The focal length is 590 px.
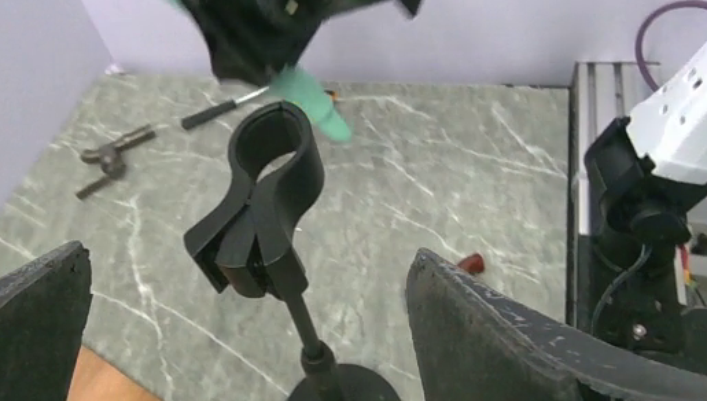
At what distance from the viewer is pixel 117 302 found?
63.5 centimetres

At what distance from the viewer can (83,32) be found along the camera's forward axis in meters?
0.873

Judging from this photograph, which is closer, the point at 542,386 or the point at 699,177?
the point at 542,386

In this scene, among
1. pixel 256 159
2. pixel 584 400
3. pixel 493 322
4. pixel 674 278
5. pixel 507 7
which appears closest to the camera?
pixel 584 400

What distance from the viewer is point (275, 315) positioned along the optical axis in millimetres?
606

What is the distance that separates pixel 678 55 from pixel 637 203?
0.357 metres

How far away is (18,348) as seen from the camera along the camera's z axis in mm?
100

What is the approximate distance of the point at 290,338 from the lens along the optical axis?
1.930 feet

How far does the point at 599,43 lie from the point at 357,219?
37.5 centimetres

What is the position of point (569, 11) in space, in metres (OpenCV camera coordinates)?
(0.253, -0.225, 0.738)

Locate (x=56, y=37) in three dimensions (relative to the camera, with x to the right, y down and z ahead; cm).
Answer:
(-44.1, -24.2, 82.4)

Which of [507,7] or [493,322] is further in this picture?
[507,7]

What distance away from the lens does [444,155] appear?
0.722 metres

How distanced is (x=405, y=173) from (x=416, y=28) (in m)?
0.213

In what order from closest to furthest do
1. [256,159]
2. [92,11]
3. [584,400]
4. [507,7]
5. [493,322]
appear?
1. [584,400]
2. [493,322]
3. [256,159]
4. [507,7]
5. [92,11]

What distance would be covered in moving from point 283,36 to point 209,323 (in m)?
0.332

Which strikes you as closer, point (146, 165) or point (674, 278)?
point (674, 278)

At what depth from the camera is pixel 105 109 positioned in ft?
2.831

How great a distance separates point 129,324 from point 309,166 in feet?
1.355

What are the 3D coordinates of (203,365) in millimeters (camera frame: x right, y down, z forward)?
(-150, 165, 578)

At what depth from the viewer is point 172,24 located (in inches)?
34.12

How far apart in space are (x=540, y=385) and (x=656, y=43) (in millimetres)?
778

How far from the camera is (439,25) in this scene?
2.566 ft
